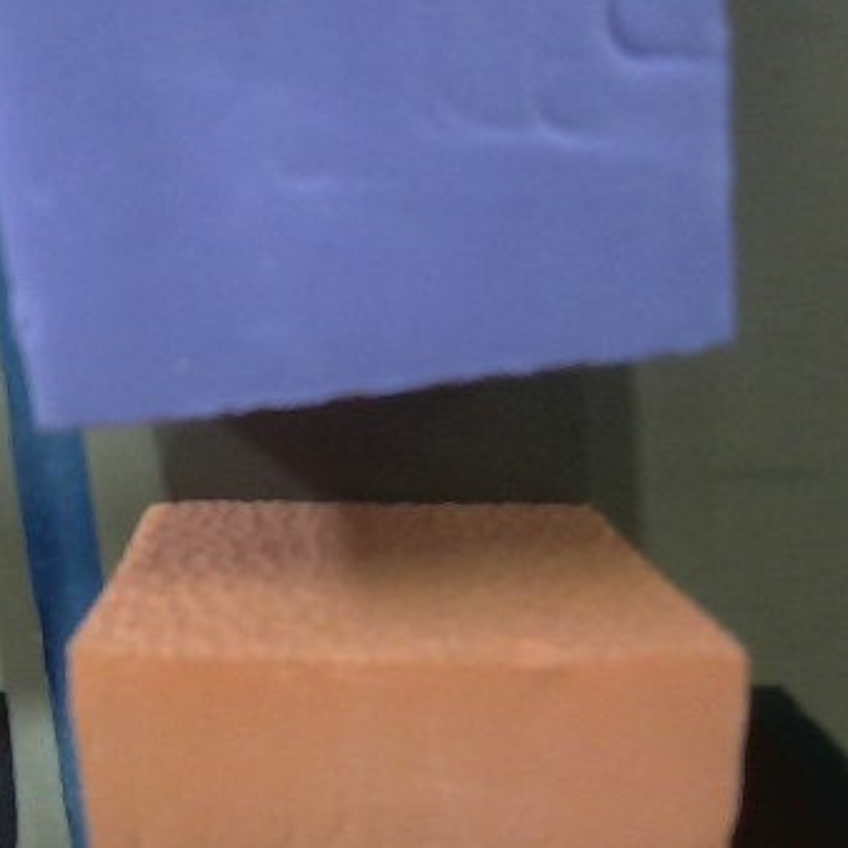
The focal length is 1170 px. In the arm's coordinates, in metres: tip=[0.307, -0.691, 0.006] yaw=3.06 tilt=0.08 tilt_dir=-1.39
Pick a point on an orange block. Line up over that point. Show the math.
Orange block: at (412, 786)
Spot straight below the gripper: (363, 717)
Gap right in the picture ≈ 0.003 m
Gap up in the picture ≈ 0.013 m (as if seen from straight overhead; perspective puts the point's pixel below the landing spot)
Picture right, in the arm's axes = (cos(yaw), sin(yaw)) = (cos(3.06), sin(3.06)) = (-0.997, 0.082)
Picture up, in the arm's axes = (-sin(yaw), cos(yaw)) = (-0.082, -0.997)
Move = gap right × picture right + gap up × picture up = 0.003 × (-0.997, 0.082) + 0.013 × (-0.082, -0.997) = (-0.004, -0.013) m
Goal = tip + move = (0.307, -0.691) + (-0.004, -0.013) = (0.303, -0.704) m
Length of the move = √((-0.004)² + (-0.013)²) = 0.014 m
Lined up already (within 0.02 m)? 0.014 < 0.02, so yes
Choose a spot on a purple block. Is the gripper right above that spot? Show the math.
Purple block: at (360, 114)
Spot straight below the gripper: (363, 717)
Gap right in the picture ≈ -0.001 m
Gap up in the picture ≈ 0.071 m
Picture right, in the arm's axes = (cos(yaw), sin(yaw)) = (cos(3.06), sin(3.06)) = (-0.997, 0.082)
Picture up, in the arm's axes = (-sin(yaw), cos(yaw)) = (-0.082, -0.997)
Move = gap right × picture right + gap up × picture up = -0.001 × (-0.997, 0.082) + 0.071 × (-0.082, -0.997) = (-0.005, -0.071) m
Goal = tip + move = (0.307, -0.691) + (-0.005, -0.071) = (0.302, -0.762) m
Length of the move = √((-0.005)² + (-0.071)²) = 0.071 m
Lined up (within 0.02 m)? 0.071 ≥ 0.02, so no
